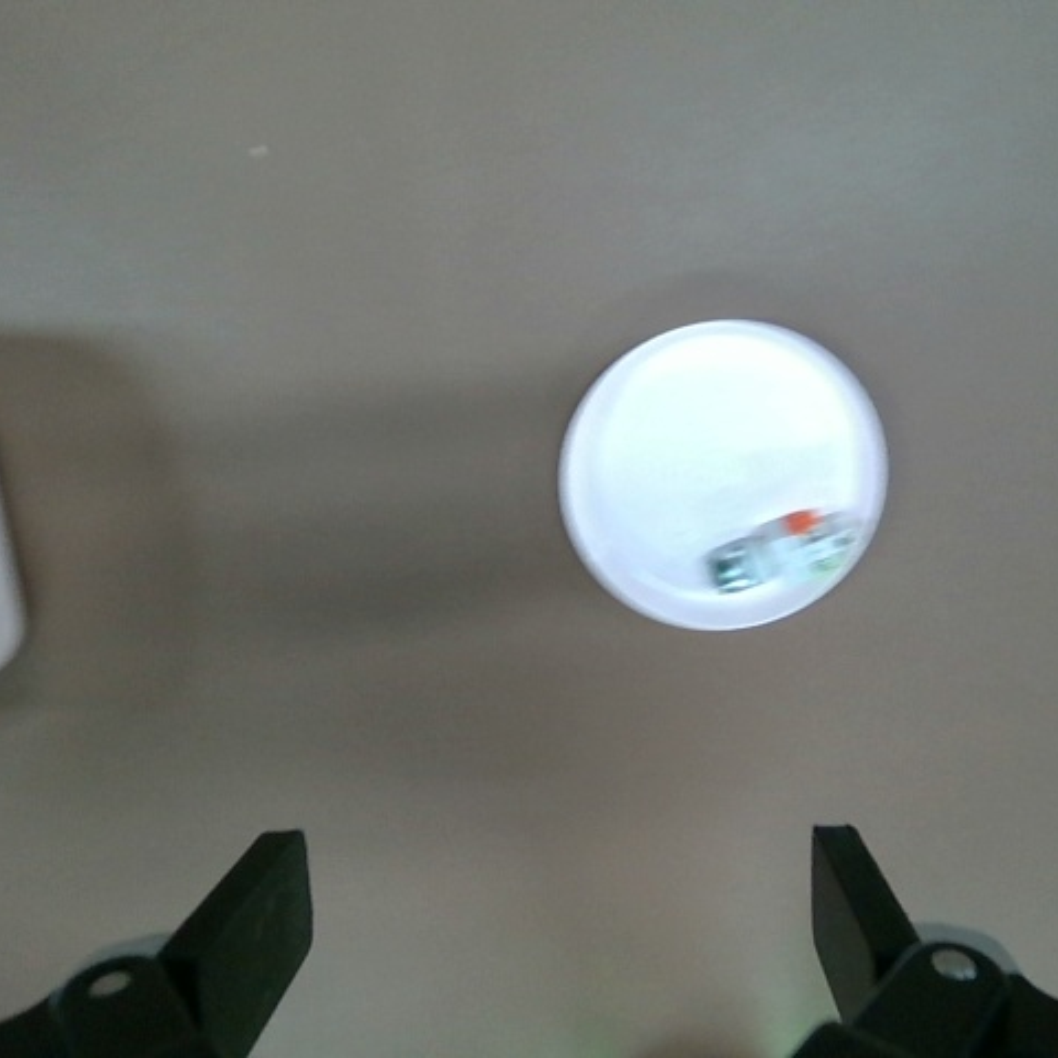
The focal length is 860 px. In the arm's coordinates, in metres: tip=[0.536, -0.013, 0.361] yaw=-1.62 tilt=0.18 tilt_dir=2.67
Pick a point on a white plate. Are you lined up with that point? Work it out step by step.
White plate: pixel (668, 441)
Going straight down, the gripper lands at: (637, 464)
Offset right in the image ≈ 0.018 m
Offset up in the image ≈ 0.014 m
Image right, in the arm's axes = (cos(yaw), sin(yaw)) = (cos(-1.62), sin(-1.62)) = (-0.049, -0.999)
Image up, in the arm's axes = (-sin(yaw), cos(yaw)) = (0.999, -0.049)
Move = offset right · image right + offset up · image up = 0.018 · (-0.049, -0.999) + 0.014 · (0.999, -0.049) = (0.013, -0.019) m
New position = tip + move = (0.536, -0.013) + (0.013, -0.019) = (0.549, -0.032) m
Length of the move = √(0.013² + (-0.019)²) = 0.023 m
Lined up (within 0.02 m)? 0.023 ≥ 0.02, so no
